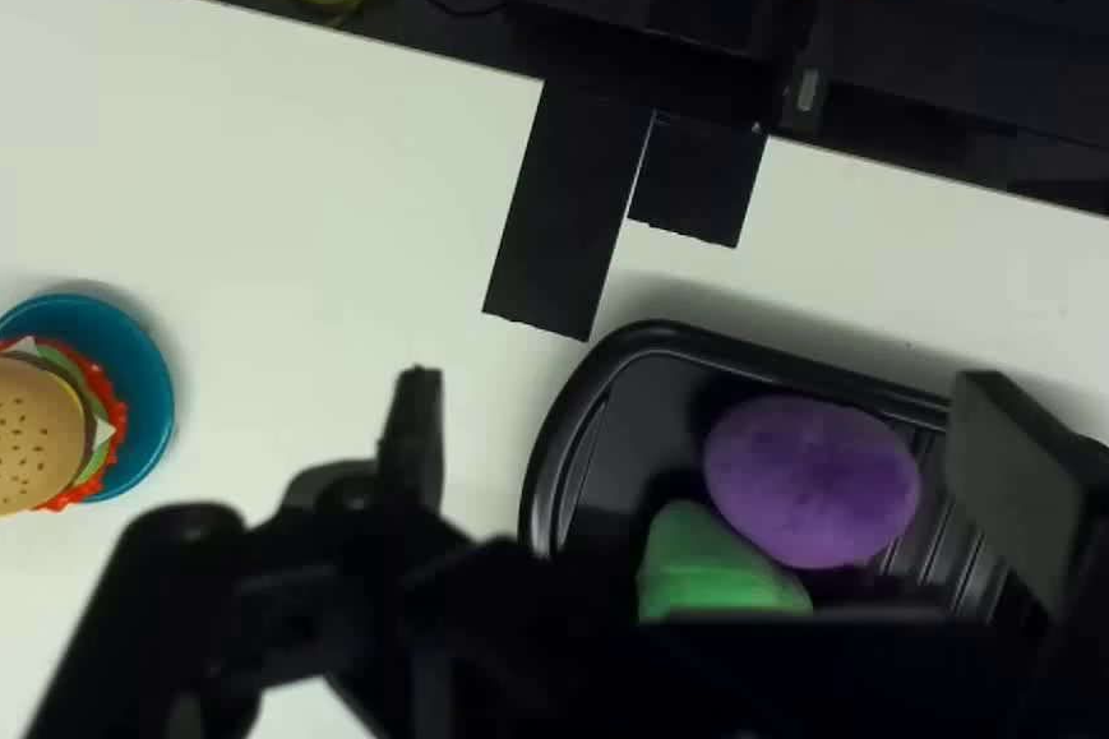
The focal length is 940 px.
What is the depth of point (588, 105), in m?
0.42
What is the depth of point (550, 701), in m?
0.08
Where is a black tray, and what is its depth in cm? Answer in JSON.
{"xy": [662, 373], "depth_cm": 41.9}
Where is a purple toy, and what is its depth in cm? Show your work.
Location: (809, 466)
Edge pixels: (706, 482), (919, 482)
Size in pixels = 919 - 706 = 213 px
Physical size: about 8.1 cm
Distance from the camera = focal length * physical size / size in pixels = 940 * 8.1 / 213 = 35.7 cm
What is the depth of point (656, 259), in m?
0.42
